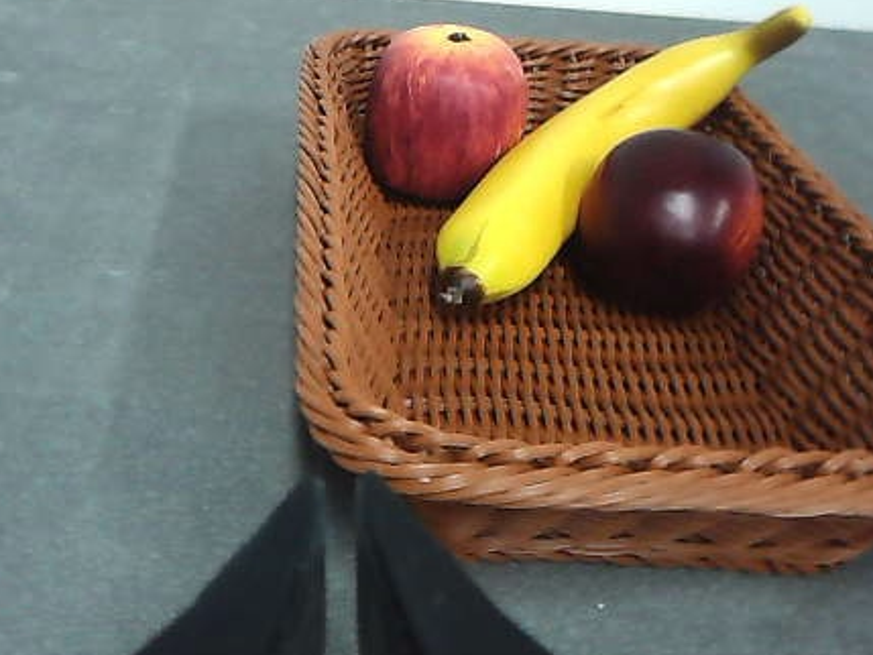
**If you crop this photo a little at a time from the top edge, which of the red apple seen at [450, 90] or the banana gets cut off first?**
the red apple

**If you were moving the wicker basket seen at [780, 430] instead, would you move it left or right, as the camera sees it, to put it dead centre?**
left

**If the camera pans left, does the wicker basket seen at [780, 430] leave the frame earlier or later than whatever is at the centre right now?**
earlier

